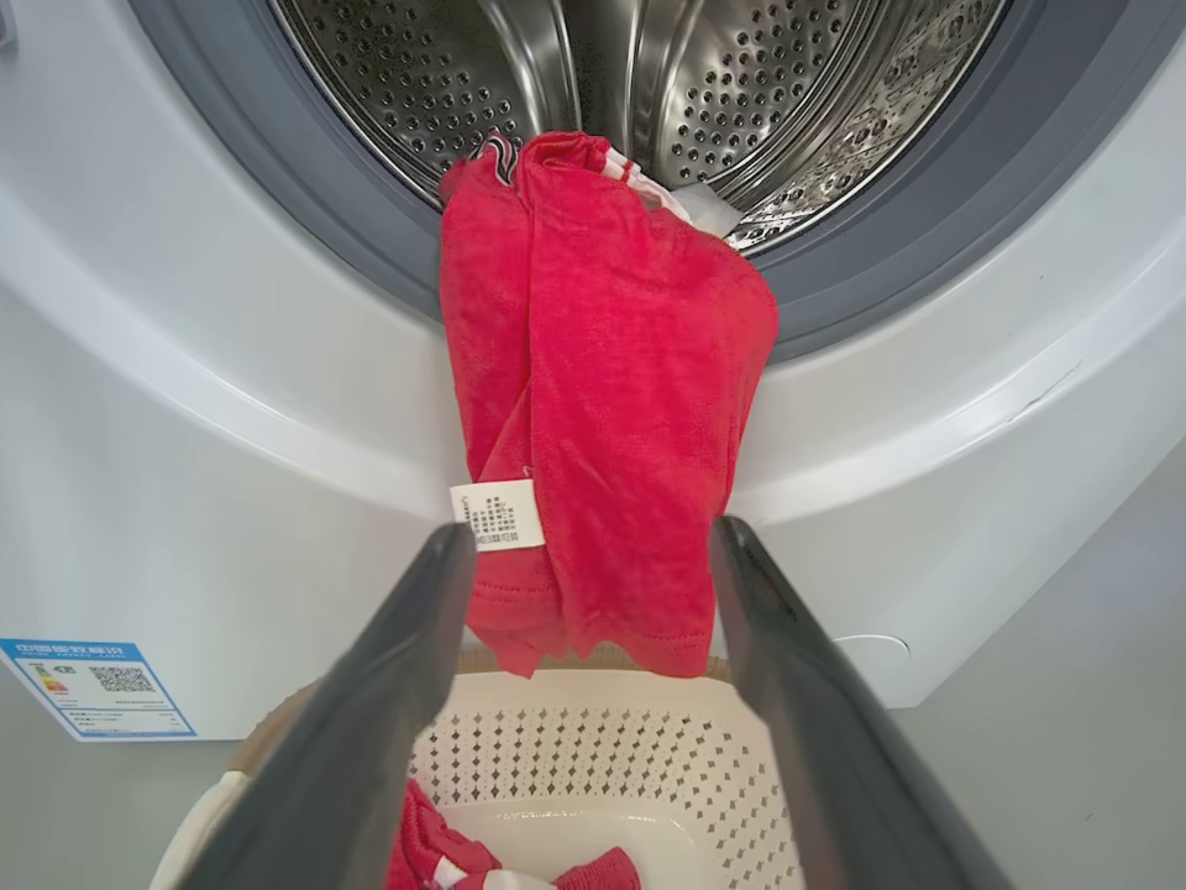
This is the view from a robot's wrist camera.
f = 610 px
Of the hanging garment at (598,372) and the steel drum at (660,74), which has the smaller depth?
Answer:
The hanging garment
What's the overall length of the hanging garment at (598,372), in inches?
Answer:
Approximately 8 inches
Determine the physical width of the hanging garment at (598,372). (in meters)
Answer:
Approximately 0.10 meters
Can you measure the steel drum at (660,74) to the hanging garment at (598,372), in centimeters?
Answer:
Approximately 39 centimeters
